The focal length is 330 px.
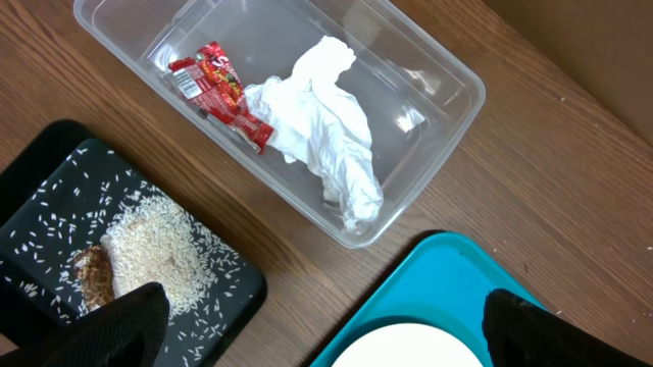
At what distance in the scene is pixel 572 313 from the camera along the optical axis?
15.12 inches

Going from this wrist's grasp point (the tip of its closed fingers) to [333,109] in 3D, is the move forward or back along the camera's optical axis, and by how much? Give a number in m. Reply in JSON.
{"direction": "forward", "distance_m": 0.230}

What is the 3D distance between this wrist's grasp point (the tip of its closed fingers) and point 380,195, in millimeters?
211

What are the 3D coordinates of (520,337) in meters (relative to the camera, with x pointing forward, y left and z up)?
(0.078, -0.046, -0.037)

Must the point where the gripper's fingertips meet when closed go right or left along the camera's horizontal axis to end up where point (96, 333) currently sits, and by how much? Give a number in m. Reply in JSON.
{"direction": "left", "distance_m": 0.046}

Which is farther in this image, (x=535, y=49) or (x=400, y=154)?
(x=535, y=49)

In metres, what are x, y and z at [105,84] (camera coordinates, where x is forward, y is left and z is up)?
(0.364, 0.247, 0.112)

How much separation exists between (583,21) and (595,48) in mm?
36

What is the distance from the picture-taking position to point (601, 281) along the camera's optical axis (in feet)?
1.281

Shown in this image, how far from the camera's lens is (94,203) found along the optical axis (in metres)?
0.347

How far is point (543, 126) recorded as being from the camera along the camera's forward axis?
15.90 inches

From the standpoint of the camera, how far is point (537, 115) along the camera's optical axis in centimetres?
40.5

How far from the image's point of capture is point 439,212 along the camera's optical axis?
0.382m

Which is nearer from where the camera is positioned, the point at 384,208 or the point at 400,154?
the point at 384,208

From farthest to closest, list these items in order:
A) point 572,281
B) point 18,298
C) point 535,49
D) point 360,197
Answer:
point 535,49 > point 572,281 > point 18,298 > point 360,197

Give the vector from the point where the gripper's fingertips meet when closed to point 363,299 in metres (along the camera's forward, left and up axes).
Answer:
(0.270, -0.040, -0.092)

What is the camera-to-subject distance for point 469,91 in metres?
0.290

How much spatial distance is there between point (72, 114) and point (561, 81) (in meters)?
0.577

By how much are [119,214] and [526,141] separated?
1.552ft

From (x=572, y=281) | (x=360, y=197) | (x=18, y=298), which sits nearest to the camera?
(x=360, y=197)

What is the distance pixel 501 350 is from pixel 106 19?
1.205 feet

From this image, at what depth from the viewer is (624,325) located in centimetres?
38.8

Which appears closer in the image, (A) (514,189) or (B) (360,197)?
(B) (360,197)

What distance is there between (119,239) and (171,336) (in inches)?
4.56

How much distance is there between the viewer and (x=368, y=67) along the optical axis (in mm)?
391

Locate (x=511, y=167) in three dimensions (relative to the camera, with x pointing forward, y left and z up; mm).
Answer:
(395, -220, 21)

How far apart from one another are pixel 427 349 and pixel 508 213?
18.2 cm
